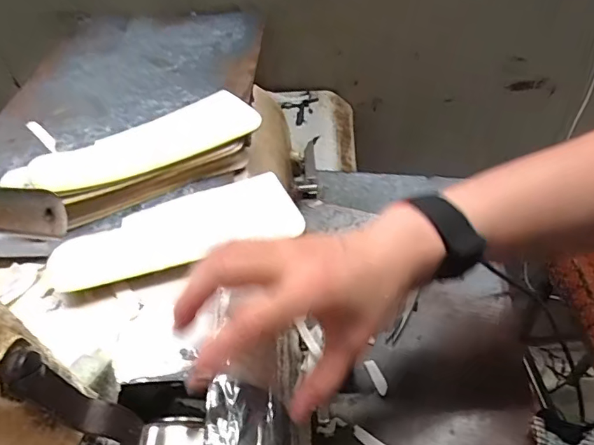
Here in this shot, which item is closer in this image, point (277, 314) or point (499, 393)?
point (277, 314)

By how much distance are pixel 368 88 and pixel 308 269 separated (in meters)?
0.57

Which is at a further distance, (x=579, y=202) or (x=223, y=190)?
(x=223, y=190)

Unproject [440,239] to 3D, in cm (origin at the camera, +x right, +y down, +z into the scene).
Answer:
(8.9, 1.0, 29.3)

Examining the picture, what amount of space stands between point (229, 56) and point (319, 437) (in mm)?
404

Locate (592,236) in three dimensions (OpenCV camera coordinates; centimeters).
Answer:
(20.7, 1.0, 32.7)

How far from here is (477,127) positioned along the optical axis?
0.80 metres

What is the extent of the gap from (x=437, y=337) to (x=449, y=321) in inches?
0.79

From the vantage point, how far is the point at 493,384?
41.8 centimetres

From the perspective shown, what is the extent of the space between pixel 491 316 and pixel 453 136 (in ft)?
1.50

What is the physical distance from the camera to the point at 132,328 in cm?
31.3

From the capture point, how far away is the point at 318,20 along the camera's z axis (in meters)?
0.69

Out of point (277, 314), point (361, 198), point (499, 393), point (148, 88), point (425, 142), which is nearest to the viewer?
point (277, 314)

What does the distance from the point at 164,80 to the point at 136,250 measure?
24.5 cm

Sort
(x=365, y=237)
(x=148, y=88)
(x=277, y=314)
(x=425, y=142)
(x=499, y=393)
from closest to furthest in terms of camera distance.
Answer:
(x=277, y=314) → (x=365, y=237) → (x=499, y=393) → (x=148, y=88) → (x=425, y=142)

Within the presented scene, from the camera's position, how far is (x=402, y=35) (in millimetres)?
670

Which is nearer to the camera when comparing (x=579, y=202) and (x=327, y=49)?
(x=579, y=202)

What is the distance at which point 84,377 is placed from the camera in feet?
0.81

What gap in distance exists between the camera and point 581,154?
0.33 metres

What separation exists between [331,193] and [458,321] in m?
0.21

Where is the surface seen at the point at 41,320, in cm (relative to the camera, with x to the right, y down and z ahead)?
(-16.8, 6.5, 32.3)

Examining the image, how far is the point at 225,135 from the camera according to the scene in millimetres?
387

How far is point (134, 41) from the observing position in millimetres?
599
